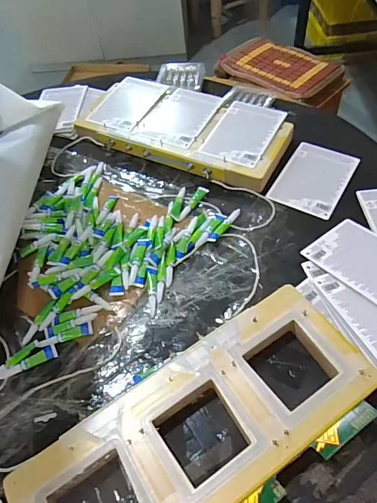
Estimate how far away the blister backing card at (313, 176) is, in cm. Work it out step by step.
Endpoints: (329, 149), (296, 210)
Physical size ≈ 12.7 cm
Size in the image = √((329 - 296)² + (210 - 149)²) = 69 px
Focal length ≈ 390 px
Distance = focal length · physical size / size in the image = 390 · 12.7 / 69 = 71.8 cm
